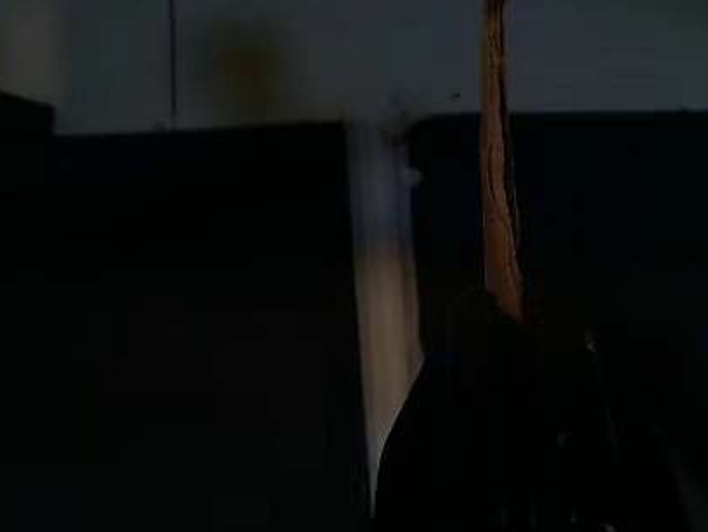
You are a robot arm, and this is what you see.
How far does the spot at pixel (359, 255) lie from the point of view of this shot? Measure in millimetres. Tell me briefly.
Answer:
Its depth is about 693 mm.
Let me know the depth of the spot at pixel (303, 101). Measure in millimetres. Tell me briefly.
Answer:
About 699 mm.
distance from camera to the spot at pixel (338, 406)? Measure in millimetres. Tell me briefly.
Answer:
Maybe 702 mm.
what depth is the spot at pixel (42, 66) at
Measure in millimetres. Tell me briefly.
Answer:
Roughly 747 mm.
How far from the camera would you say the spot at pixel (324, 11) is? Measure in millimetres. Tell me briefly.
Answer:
Close to 696 mm.
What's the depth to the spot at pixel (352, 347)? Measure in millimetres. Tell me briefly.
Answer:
Its depth is about 698 mm.
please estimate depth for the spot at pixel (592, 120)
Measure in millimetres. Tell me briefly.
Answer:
Depth: 654 mm.
